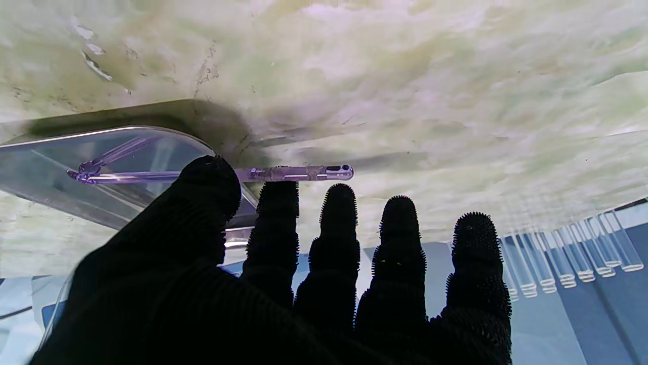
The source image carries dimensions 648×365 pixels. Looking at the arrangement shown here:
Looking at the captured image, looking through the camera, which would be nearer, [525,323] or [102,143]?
[102,143]

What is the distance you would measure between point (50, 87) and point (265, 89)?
0.291ft

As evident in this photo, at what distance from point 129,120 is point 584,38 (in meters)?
0.206

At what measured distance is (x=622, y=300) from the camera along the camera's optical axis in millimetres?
511

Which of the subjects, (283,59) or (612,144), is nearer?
(283,59)

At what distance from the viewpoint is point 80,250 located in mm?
361

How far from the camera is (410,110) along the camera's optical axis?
0.481ft

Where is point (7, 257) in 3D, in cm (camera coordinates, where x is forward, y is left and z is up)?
(37.3, 43.3, -10.4)

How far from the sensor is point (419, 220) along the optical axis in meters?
0.363

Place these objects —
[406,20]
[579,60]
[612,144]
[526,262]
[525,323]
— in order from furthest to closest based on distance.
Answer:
[526,262] > [525,323] > [612,144] > [579,60] > [406,20]

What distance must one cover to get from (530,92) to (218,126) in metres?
0.162

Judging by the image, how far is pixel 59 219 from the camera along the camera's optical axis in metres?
0.255

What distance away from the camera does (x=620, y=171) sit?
25.5cm

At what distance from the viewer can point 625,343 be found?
48.3cm

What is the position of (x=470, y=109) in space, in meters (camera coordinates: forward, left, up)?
(0.150, -0.082, 0.040)

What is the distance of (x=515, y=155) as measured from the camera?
20.7 cm

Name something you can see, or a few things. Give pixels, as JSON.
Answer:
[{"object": "clear glossy glass rod", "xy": [283, 174]}]

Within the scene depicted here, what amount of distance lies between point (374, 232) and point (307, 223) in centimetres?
11.8
